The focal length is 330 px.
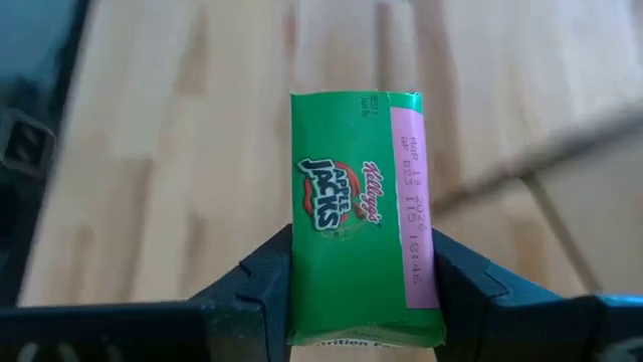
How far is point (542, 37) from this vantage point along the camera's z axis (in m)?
0.377

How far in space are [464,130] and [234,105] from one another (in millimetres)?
242

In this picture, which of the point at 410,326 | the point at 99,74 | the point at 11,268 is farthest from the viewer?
the point at 99,74

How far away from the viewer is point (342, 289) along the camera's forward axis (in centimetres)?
7.5

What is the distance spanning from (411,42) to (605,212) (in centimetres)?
26.7

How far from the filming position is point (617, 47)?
377 mm

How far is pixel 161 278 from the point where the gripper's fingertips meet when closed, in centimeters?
25.2

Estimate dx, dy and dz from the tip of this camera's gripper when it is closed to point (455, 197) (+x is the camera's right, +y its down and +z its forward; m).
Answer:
(0.118, -0.002, 0.215)

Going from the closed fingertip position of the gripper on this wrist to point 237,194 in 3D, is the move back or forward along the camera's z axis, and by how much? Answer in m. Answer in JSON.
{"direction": "forward", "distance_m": 0.206}

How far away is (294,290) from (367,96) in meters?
0.055

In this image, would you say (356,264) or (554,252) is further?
(554,252)

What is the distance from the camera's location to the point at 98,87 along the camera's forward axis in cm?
33.6

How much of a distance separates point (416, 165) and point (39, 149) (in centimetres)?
35.4

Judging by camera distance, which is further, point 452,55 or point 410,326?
point 452,55

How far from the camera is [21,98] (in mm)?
305

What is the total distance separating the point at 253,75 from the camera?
34.7cm

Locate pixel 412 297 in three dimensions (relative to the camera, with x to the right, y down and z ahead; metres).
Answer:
(0.020, 0.027, 0.075)

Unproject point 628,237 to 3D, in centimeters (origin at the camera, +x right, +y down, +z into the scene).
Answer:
(30.0, 5.6, 32.1)

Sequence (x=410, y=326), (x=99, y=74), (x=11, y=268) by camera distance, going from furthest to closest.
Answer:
(x=99, y=74), (x=11, y=268), (x=410, y=326)

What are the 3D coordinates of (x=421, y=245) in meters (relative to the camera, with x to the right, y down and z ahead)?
(0.023, 0.016, 0.079)

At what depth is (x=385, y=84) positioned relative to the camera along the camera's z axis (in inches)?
13.85

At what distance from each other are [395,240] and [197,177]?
27.8cm

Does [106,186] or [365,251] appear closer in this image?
[365,251]

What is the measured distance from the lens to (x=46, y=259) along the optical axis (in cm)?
29.1

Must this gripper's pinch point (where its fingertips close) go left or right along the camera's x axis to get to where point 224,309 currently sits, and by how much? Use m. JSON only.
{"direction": "left", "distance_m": 0.024}

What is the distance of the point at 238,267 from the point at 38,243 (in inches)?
13.02

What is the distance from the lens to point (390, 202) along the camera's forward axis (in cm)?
8.2
